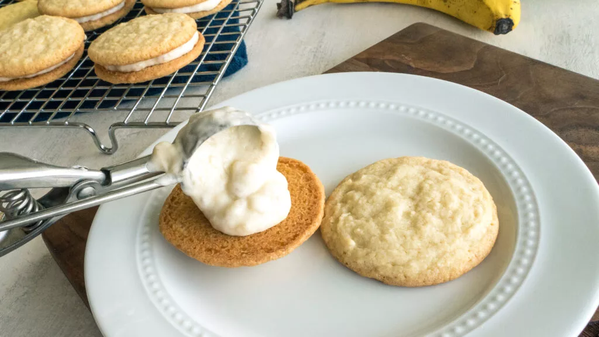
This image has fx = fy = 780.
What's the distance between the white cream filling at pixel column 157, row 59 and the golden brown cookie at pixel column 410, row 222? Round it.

The segment joining the white cream filling at pixel column 157, row 59 and the golden brown cookie at pixel column 410, row 222 has a length of 0.19m.

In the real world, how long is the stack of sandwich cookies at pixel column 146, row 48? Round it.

Physically, the stack of sandwich cookies at pixel column 146, row 48 is about 0.07m in length.

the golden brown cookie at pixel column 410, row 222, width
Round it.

The span of the golden brown cookie at pixel column 410, row 222 from edge to edge is 0.08m.

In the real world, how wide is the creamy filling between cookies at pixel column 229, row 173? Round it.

The true width of the creamy filling between cookies at pixel column 229, row 173 is 0.05m.

